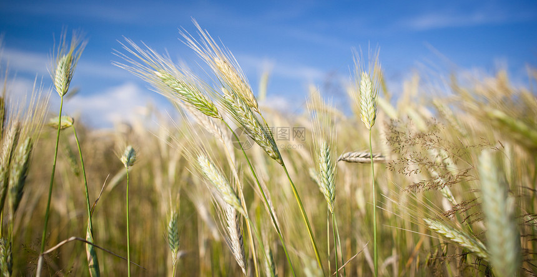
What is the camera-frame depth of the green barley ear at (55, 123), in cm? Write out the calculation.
Edge pixels: (48, 124), (74, 121)
Real size parallel to the image plane ≈ 2.5 cm
Size in the image = √((74 − 48)² + (124 − 121)²) = 26 px
Focal length ≈ 500 px
Depth = focal length × real size ÷ size in the image = 500 × 2.5 ÷ 26 = 48.1 cm
